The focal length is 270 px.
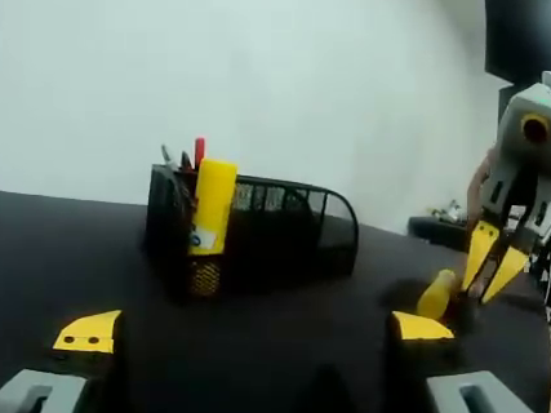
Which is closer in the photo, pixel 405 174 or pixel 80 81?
pixel 80 81

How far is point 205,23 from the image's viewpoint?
55.0 cm

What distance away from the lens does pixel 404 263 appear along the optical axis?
0.410m

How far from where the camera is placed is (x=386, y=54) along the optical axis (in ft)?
3.156

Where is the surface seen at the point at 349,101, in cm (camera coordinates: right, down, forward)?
(25.6, -35.6, 87.0)

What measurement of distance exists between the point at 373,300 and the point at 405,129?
1.065 meters

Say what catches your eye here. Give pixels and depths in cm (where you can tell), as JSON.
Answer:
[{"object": "smooth yellow glue stick", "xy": [210, 205], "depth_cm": 20.4}, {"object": "holder", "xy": [252, 234]}]

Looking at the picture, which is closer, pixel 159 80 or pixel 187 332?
pixel 187 332

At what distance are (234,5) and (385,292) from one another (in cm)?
72.6

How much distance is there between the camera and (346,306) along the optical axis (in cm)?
24.2

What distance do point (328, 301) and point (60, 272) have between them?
252mm

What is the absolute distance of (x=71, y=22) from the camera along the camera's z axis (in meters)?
0.361

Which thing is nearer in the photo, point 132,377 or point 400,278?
point 132,377

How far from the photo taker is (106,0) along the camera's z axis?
39.1cm

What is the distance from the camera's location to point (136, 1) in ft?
1.425

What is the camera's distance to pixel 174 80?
0.543 m

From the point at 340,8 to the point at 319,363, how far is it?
3.432ft

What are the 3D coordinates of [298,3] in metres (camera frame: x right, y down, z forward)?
(0.085, -0.633, 0.689)
